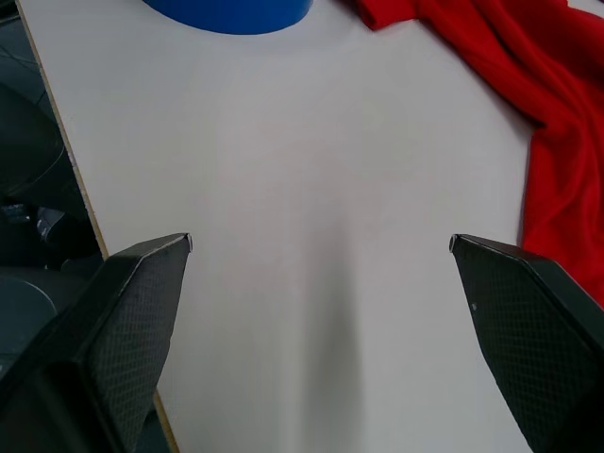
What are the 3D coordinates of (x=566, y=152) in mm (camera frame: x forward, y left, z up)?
(210, -152, 41)

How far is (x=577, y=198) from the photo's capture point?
0.198 meters

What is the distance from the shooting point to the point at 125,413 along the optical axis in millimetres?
62

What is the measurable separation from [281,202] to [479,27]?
7.84 inches

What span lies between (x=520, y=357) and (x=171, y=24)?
0.220m

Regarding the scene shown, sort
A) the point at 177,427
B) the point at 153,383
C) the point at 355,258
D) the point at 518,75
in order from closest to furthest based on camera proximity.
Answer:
1. the point at 153,383
2. the point at 177,427
3. the point at 355,258
4. the point at 518,75

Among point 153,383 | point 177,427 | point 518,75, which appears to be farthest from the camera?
point 518,75

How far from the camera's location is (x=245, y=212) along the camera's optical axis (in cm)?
15.3

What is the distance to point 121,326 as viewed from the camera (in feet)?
0.201

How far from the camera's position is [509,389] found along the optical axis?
72 millimetres

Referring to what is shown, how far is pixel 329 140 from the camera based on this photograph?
0.184 metres

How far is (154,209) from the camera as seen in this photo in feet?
0.468

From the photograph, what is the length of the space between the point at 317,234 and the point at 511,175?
0.414 ft

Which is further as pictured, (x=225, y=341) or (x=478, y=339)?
(x=225, y=341)

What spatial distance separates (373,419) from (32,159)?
1.224 ft

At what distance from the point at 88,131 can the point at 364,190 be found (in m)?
0.122

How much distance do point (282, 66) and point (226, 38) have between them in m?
0.036

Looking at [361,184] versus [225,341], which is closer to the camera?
[225,341]

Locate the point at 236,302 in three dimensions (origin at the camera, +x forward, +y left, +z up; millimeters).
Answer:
(133, 24, -28)

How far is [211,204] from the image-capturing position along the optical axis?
0.151 meters

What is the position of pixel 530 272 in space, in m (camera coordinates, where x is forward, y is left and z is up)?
(0.068, -0.043, -0.009)

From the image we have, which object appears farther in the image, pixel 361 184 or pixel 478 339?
pixel 361 184

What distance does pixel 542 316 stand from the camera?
6.5 cm
